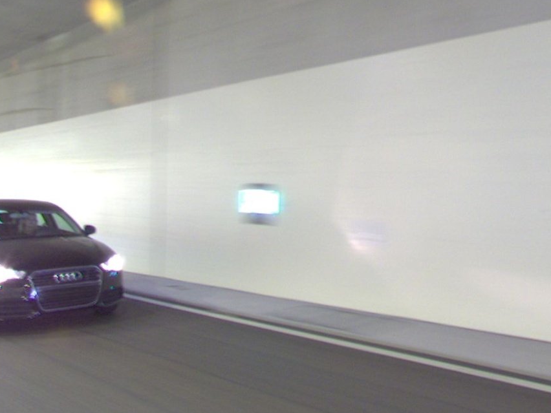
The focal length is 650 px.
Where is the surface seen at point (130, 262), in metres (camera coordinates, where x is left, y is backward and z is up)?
(2.57, -12.23, -0.98)

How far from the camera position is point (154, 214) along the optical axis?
38.1 feet

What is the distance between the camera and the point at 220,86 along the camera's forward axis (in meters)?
10.1

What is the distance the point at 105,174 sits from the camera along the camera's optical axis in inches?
518

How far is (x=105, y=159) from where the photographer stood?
13134 millimetres

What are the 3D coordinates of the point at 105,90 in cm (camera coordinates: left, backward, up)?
(326, -1312, 220)

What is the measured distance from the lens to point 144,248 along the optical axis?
1185 centimetres

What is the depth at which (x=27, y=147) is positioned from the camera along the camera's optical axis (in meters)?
16.5

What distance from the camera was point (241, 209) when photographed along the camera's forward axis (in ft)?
31.5

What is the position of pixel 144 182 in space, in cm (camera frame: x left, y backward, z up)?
(229, -1191, 42)

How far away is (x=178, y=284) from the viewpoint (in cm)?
1093

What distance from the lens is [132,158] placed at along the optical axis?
12.2 meters

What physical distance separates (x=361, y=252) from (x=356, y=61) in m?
2.26

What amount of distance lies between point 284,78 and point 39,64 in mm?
9246
